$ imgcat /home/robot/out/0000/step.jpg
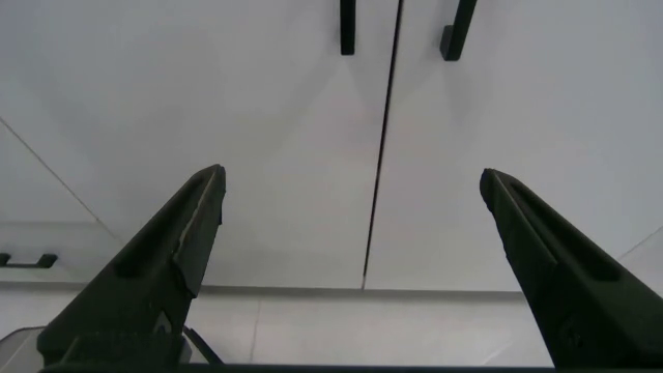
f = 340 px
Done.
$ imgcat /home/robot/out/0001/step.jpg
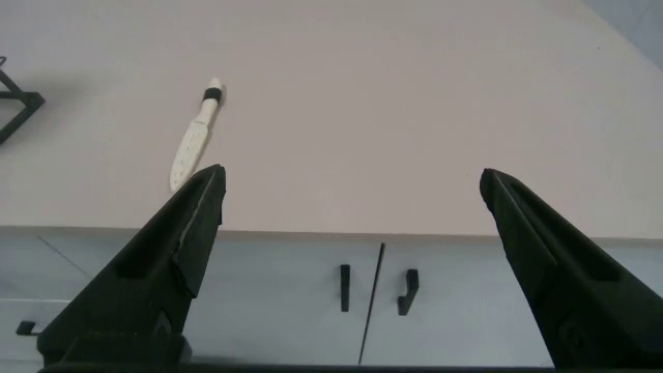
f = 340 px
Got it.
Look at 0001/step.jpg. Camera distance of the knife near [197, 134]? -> around 40.7 cm
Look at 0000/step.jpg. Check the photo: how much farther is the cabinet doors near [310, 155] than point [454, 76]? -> around 7.9 cm
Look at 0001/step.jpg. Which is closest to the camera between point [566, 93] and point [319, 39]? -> point [566, 93]
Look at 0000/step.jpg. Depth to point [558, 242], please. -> around 8.8 cm
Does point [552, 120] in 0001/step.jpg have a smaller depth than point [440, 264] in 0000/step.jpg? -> yes
